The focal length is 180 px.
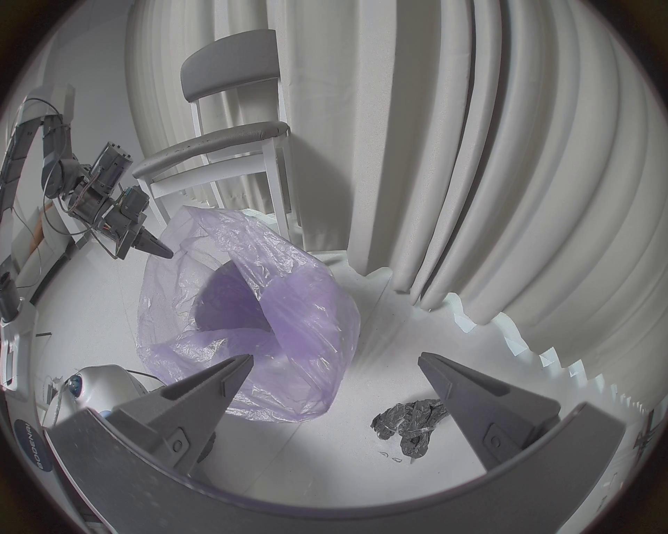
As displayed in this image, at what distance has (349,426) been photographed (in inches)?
12.08

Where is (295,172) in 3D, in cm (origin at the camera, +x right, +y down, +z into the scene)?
(-10.2, -25.7, 44.6)

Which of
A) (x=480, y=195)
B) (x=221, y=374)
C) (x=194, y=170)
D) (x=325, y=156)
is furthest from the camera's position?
(x=325, y=156)

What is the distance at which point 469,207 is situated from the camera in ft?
0.90

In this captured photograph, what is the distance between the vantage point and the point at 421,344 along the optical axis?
0.43 m

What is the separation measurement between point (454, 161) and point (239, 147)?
0.40m

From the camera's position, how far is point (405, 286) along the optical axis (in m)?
0.49

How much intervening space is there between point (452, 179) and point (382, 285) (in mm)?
380

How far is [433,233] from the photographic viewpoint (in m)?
0.35

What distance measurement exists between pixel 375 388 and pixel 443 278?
0.989 feet

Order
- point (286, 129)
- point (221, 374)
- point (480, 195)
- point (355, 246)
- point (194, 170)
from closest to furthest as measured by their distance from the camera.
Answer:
point (221, 374) < point (480, 195) < point (194, 170) < point (286, 129) < point (355, 246)

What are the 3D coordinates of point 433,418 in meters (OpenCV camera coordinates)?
(0.150, 0.227, 0.198)

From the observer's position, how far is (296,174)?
450 mm

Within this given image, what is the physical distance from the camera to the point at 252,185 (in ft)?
2.48

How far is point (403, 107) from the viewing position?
0.824 feet

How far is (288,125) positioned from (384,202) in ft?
0.99

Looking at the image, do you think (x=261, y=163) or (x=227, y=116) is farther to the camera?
(x=227, y=116)

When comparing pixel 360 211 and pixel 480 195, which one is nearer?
pixel 480 195

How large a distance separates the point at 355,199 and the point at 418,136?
0.22 metres

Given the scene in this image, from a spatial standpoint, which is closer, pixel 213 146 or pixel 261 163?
pixel 213 146

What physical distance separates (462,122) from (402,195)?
0.720ft

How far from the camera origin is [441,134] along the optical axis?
22.5cm

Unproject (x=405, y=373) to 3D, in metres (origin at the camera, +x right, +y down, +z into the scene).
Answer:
(0.175, 0.259, 0.382)
